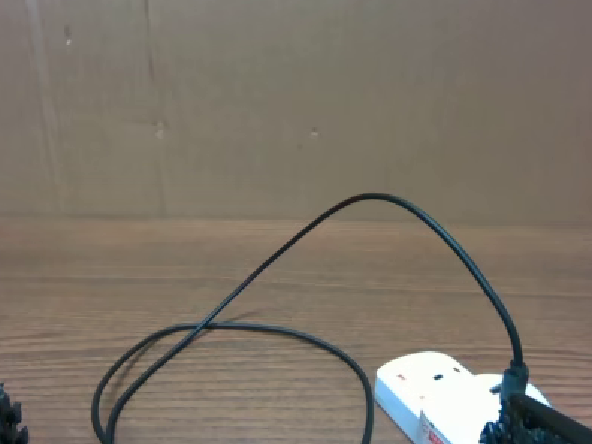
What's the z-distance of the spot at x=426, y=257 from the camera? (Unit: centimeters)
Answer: Approximately 54.7 centimeters.
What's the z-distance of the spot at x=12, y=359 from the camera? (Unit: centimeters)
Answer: Approximately 37.2 centimeters.
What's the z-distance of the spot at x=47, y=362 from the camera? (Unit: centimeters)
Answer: Approximately 36.9 centimeters.
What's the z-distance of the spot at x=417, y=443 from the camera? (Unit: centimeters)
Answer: Approximately 30.4 centimeters.
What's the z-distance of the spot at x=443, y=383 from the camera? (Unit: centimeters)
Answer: Approximately 32.7 centimeters.
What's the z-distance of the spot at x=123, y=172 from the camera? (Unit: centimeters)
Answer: Approximately 61.7 centimeters.
